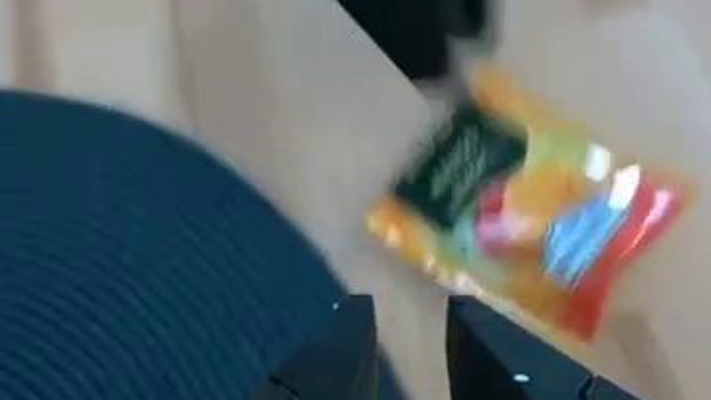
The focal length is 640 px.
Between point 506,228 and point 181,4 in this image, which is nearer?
point 506,228

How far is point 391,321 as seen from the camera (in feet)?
0.644

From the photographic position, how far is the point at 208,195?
22.1 centimetres

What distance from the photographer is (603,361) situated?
0.589ft

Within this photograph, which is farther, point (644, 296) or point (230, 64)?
point (230, 64)

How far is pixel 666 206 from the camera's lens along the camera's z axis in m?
0.189

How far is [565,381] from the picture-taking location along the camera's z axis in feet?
0.240

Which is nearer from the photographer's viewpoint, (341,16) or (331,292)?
(331,292)

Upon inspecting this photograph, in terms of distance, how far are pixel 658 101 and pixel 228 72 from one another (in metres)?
0.147

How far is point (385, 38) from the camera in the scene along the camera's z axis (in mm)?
151

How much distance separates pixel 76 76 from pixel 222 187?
84mm

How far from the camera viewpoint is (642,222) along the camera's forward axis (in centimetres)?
18.9

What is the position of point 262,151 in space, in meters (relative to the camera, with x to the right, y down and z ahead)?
(-0.032, -0.017, 0.224)

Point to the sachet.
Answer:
(533, 216)

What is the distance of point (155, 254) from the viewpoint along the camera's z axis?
8.59 inches

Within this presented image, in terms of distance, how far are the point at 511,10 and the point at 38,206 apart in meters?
0.182

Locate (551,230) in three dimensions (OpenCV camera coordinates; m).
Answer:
(0.059, 0.009, 0.194)

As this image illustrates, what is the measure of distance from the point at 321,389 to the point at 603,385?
32 millimetres
